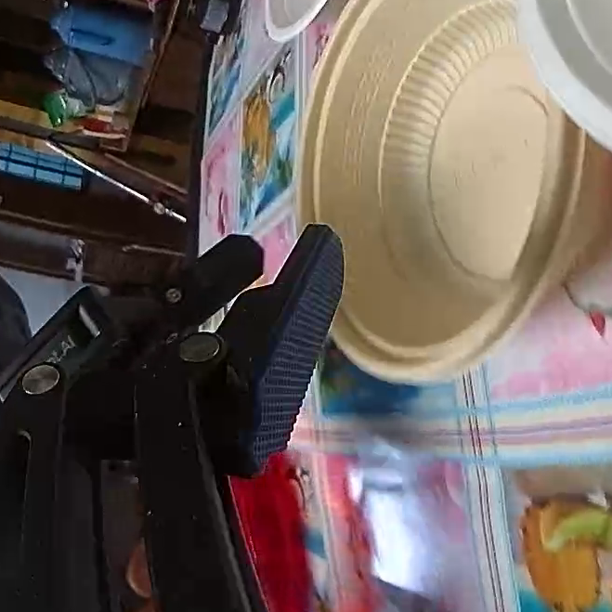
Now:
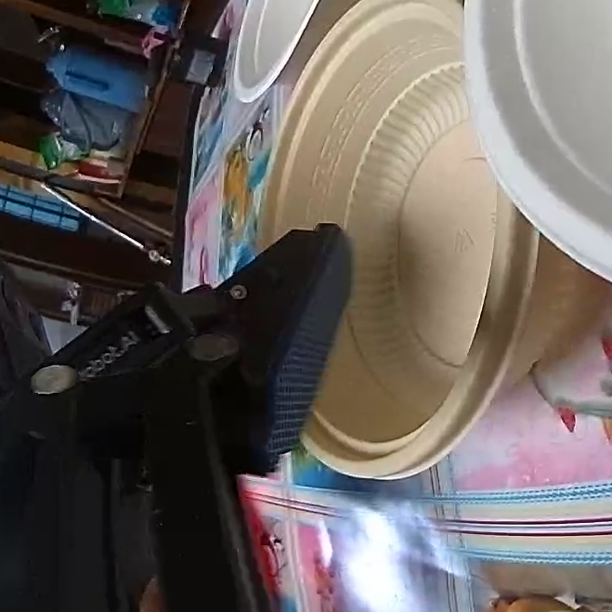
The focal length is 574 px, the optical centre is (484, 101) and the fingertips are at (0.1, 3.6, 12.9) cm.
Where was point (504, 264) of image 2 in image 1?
[551, 186]
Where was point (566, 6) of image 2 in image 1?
out of view
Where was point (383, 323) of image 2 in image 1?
[420, 244]
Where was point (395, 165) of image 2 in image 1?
[428, 97]
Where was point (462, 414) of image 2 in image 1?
[502, 321]
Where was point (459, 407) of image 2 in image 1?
[499, 315]
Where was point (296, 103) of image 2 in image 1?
[336, 40]
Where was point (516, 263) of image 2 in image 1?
[562, 185]
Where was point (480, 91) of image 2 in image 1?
[531, 20]
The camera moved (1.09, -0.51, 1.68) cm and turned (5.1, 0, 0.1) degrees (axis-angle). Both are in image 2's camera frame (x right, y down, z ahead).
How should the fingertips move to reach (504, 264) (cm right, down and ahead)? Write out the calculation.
Same point in image 1: (551, 186)
Lens distortion: small
Without the rotation = (551, 186) rotated by (-5.1, 0, -0.1) degrees = (552, 239)
Parallax in x = 552 − 504 = 48 px
Pixels from centre = 552 − 484 = 68 px
Depth = (focal length × move right − pixels from centre × move ahead) ÷ parallax = (574 × 1.09 − 68 × 1.68) ÷ 48 = (625.66 − 114.24) ÷ 48 = 511.42 ÷ 48 = 10.7 cm
Right of the camera = (x − centre x) × depth ÷ focal length = (504 − 484) × 10.7 ÷ 574 = 0.4 cm
Down from the camera = (y − centre y) × depth ÷ focal length = (264 − 101) × 10.7 ÷ 574 = 3.0 cm
From the fingertips = (right, down, depth) − fingertips = (0.4, 3.0, 10.7) − (0.1, 3.6, 12.9) = (0.3, -0.6, -2.2) cm
Between the fingers? maybe
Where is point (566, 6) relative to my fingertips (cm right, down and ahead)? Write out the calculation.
Same point in image 1: out of view, so can't triangulate
Depth by eye ≈ 12.5 cm
Right of the camera = (x − centre x) × depth ÷ focal length = (566 − 484) × 12.5 ÷ 574 = 1.8 cm
Down from the camera = (y − centre y) × depth ÷ focal length = (6 − 101) × 12.5 ÷ 574 = -2.1 cm
From the fingertips = (right, down, depth) − fingertips = (1.8, -2.1, 12.5) − (0.1, 3.6, 12.9) = (1.7, -5.7, -0.4) cm
Between the fingers? no
